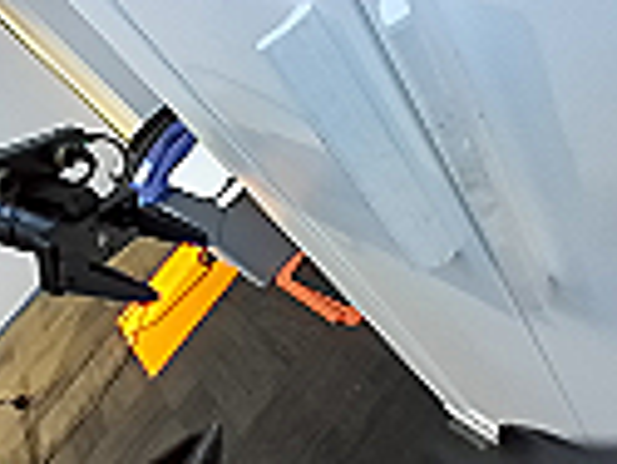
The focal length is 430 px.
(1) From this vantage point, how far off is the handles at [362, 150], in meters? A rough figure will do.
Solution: It's about 0.26 m away.
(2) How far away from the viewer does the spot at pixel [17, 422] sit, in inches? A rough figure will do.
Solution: About 86 in from the camera.
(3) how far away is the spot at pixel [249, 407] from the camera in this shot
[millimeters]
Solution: 1469 mm, roughly.
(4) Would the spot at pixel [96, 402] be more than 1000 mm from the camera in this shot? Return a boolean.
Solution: True
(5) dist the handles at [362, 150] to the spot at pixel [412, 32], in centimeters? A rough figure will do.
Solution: I get 10 cm.
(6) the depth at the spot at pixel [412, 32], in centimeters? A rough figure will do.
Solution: Roughly 16 cm from the viewpoint.
